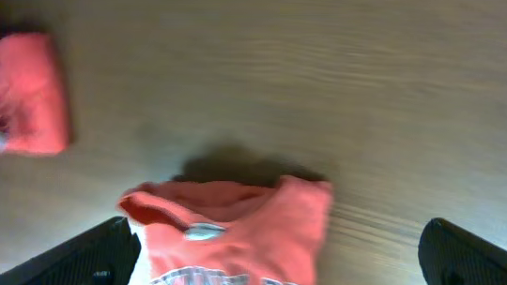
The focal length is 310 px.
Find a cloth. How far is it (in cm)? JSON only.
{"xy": [23, 127], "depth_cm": 47.2}
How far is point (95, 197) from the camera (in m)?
0.47
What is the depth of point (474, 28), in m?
0.29
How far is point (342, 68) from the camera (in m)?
0.34
